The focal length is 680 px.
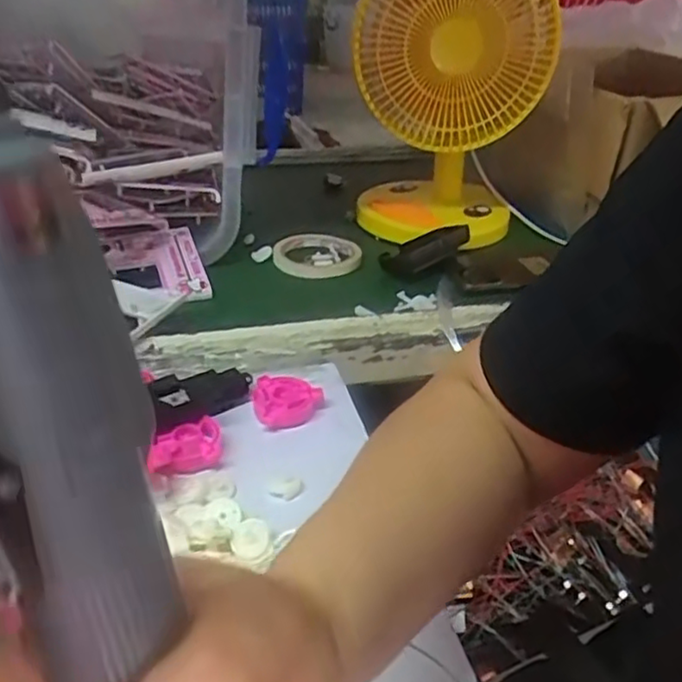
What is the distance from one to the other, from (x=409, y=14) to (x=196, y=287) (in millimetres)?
359

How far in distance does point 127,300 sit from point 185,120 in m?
0.285

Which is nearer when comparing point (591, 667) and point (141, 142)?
point (591, 667)

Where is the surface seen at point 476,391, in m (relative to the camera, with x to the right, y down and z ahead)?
(0.072, 0.027, 0.360)

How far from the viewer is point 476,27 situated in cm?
71.6

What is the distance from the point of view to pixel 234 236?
75.5 cm

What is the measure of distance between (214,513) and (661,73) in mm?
1000

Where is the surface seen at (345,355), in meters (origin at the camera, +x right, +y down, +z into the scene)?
(0.004, 0.013, 0.613)

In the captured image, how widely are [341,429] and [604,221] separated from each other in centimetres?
27.4

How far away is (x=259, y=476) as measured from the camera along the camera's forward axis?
474 millimetres

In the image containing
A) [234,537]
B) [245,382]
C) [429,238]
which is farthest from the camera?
[429,238]

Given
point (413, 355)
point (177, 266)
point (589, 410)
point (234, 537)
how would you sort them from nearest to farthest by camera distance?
1. point (589, 410)
2. point (234, 537)
3. point (413, 355)
4. point (177, 266)

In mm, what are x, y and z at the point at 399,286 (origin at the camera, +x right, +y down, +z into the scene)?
(63, -60, 739)

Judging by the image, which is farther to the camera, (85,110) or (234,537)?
(85,110)

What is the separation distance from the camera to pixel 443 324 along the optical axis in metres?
0.639

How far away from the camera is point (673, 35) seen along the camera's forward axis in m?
1.487

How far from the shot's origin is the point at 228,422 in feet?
1.756

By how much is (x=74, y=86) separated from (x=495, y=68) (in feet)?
1.527

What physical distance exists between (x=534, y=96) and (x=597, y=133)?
8.0 centimetres

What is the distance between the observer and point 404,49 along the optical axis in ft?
2.356

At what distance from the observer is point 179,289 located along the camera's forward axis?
687 millimetres

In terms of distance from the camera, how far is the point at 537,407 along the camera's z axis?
0.339 m

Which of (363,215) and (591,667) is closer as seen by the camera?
(591,667)
